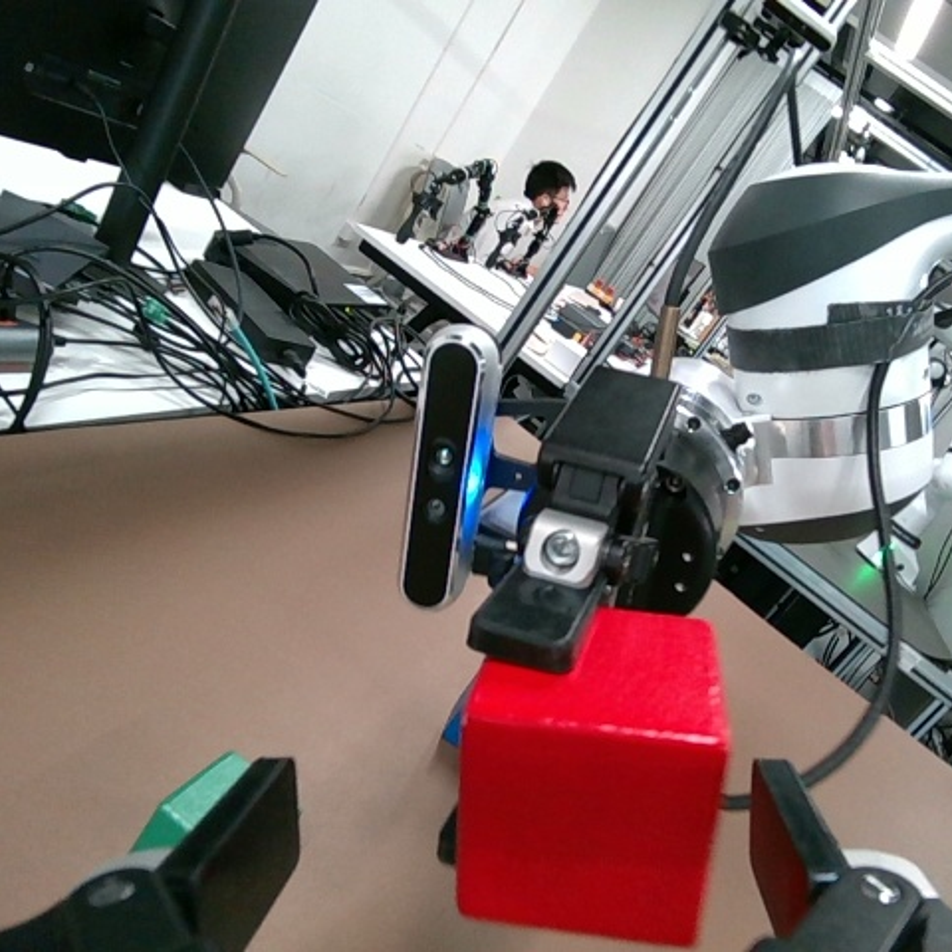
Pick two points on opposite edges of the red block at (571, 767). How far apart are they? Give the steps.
Actual size ≈ 6.6 cm
Opposite edges: (462, 754), (720, 786)
Size in pixels = sqrt((720 - 462)^2 + (786 - 754)^2) = 260 px
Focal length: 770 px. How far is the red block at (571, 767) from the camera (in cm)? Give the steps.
Distance = focal length * actual size / size in pixels = 770 * 6.6 / 260 = 19.5 cm
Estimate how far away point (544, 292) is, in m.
1.326
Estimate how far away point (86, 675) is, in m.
0.435
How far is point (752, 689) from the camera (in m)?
0.994
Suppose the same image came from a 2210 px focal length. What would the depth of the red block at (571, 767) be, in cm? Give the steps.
Distance = focal length * actual size / size in pixels = 2210 * 6.6 / 260 = 56.1 cm
